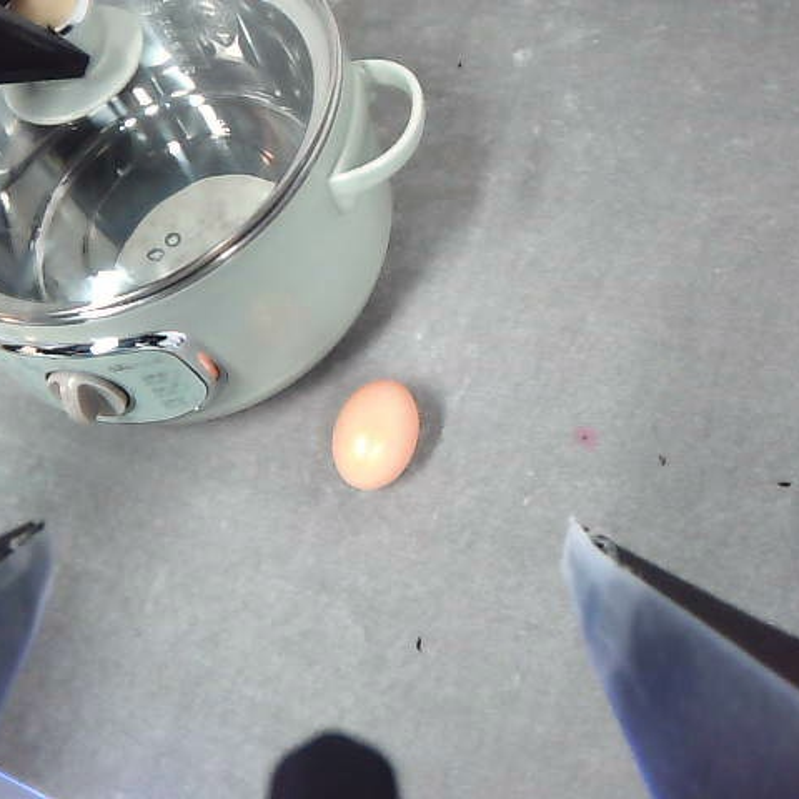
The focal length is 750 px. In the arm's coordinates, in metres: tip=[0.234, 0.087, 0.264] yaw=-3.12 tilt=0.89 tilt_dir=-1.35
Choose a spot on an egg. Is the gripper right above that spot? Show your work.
Egg: at (375, 435)
Going straight down, the gripper lands at: (445, 701)
Offset right in the image ≈ -0.021 m
Offset up in the image ≈ 0.117 m
Image right, in the arm's axes = (cos(yaw), sin(yaw)) = (cos(-3.12), sin(-3.12)) = (-1.000, -0.022)
Image up, in the arm's axes = (-sin(yaw), cos(yaw)) = (0.022, -1.000)
Move = offset right × image right + offset up × image up = -0.021 × (-1.000, -0.022) + 0.117 × (0.022, -1.000) = (0.024, -0.117) m
Target = tip + move = (0.234, 0.087) + (0.024, -0.117) = (0.258, -0.030) m
Length of the move = √(0.024² + (-0.117)²) = 0.119 m
Lined up (within 0.02 m)? 0.119 ≥ 0.02, so no
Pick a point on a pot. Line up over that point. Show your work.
Pot: at (278, 318)
Going straight down, the gripper lands at: (445, 701)
Offset right in the image ≈ -0.060 m
Offset up in the image ≈ 0.163 m
Image right, in the arm's axes = (cos(yaw), sin(yaw)) = (cos(-3.12), sin(-3.12)) = (-1.000, -0.022)
Image up, in the arm's axes = (-sin(yaw), cos(yaw)) = (0.022, -1.000)
Move = offset right × image right + offset up × image up = -0.060 × (-1.000, -0.022) + 0.163 × (0.022, -1.000) = (0.064, -0.162) m
Target = tip + move = (0.234, 0.087) + (0.064, -0.162) = (0.298, -0.075) m
Length of the move = √(0.064² + (-0.162)²) = 0.174 m
Lined up before the move (within 0.02 m)? 0.174 ≥ 0.02, so no
